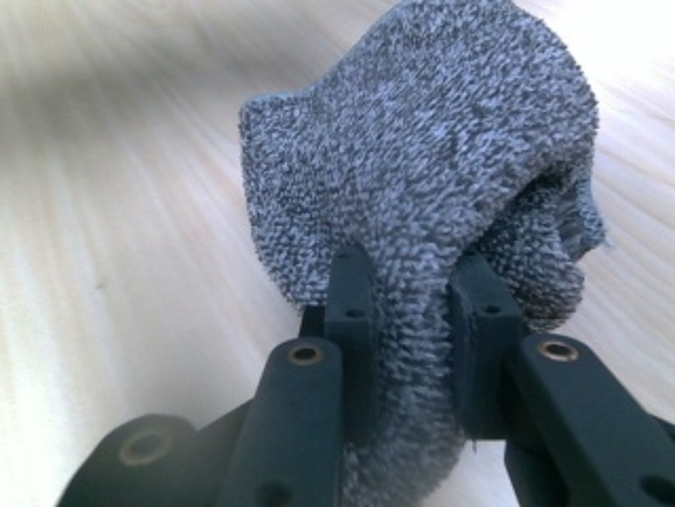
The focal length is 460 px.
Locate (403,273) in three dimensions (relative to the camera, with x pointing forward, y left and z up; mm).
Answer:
(86, -13, -4)

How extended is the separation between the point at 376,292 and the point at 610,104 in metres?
0.195

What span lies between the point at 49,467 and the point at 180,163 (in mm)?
142

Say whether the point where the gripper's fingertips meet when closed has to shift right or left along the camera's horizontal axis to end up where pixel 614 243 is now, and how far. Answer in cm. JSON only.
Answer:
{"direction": "right", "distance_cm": 9.5}

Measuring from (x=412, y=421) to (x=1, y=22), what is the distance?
1.387ft

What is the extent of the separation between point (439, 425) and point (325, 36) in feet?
0.841

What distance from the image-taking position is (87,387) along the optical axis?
17.8cm

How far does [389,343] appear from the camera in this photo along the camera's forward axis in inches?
3.41

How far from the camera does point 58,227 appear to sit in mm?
227

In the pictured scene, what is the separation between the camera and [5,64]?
0.316m

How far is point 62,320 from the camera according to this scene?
7.75 inches

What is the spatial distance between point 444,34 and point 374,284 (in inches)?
2.20

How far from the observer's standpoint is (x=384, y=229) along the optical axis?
9.1 centimetres

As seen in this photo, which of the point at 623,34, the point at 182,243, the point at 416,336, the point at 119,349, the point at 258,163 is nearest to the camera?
the point at 416,336

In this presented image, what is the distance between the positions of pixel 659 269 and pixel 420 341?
0.447 ft

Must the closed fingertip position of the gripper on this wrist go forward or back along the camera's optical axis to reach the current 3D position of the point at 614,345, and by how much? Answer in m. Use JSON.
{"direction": "forward", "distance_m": 0.044}

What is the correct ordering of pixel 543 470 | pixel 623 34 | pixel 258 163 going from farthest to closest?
pixel 623 34 → pixel 258 163 → pixel 543 470

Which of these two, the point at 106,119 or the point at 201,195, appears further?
the point at 106,119

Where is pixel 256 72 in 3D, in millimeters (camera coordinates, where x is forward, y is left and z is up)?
(270, 47, 105)

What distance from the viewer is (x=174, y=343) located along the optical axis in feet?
0.600

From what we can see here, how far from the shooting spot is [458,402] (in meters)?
0.079

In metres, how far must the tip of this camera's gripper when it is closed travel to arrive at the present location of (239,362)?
0.088

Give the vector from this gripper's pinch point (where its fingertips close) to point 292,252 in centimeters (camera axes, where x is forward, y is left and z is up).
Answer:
(0.5, 2.6, 0.7)

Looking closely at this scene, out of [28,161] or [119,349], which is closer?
[119,349]

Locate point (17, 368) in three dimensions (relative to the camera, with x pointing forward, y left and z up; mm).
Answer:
(188, 126, -46)

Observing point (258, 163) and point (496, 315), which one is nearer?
point (496, 315)

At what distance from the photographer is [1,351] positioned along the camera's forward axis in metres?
0.193
